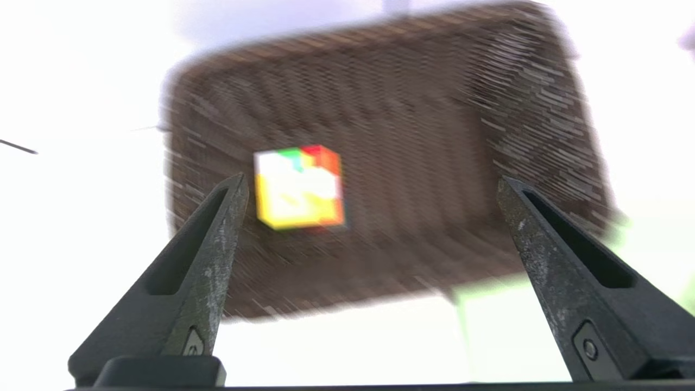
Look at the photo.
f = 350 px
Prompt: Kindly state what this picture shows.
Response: The picture shows a robotic gripper's two fingers positioned over a brown woven basket that holds a colourful cube.

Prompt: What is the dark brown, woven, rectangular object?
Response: A basket.

Prompt: Give the depth of the cube at 298,187 relative to the camera. In mm, please.
Response: about 274 millimetres

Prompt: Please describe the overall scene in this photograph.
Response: A dark brown woven basket rests on a bright, overexposed white surface, with a small multicoloured cube inside it. Two dark gripper fingers extend into view from the lower left and lower right. A pale green area is visible near the lower right.

